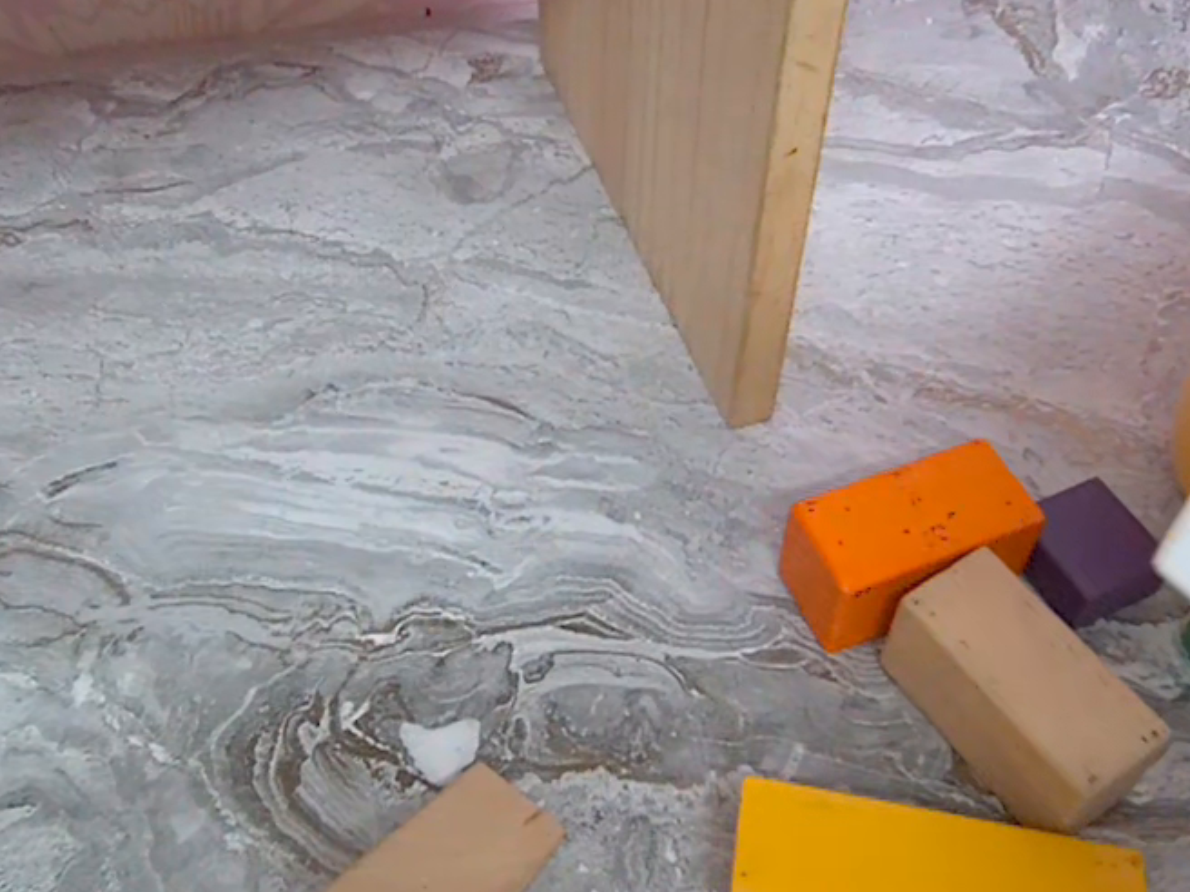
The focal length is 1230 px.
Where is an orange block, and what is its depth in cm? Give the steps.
Position in the image: (869, 537)
Edges: (791, 593), (1020, 483)
Size in the image = sqrt((1020 - 791)**2 + (593 - 483)**2) = 254 px
Actual size ~ 6.6 cm
Depth = focal length * actual size / size in the image = 1230 * 6.6 / 254 = 32.0 cm
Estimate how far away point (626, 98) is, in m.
0.40
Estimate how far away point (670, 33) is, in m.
0.35
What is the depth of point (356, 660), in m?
0.34
